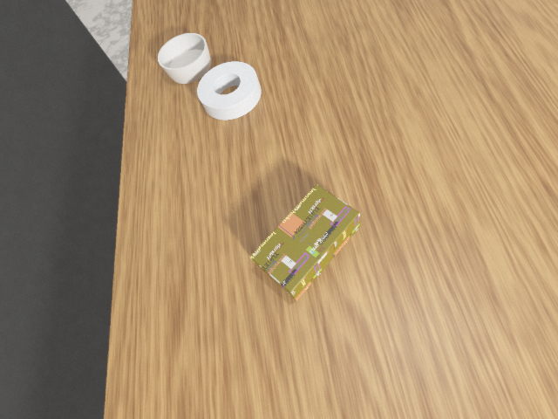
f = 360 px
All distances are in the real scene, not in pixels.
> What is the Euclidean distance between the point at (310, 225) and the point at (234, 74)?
21.4 cm
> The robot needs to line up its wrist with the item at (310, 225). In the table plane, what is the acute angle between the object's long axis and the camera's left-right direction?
47°
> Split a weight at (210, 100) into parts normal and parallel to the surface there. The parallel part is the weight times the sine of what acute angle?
1°
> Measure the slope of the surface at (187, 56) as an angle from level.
1°
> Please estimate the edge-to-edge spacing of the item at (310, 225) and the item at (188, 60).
22.6 cm
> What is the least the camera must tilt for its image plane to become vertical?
60°
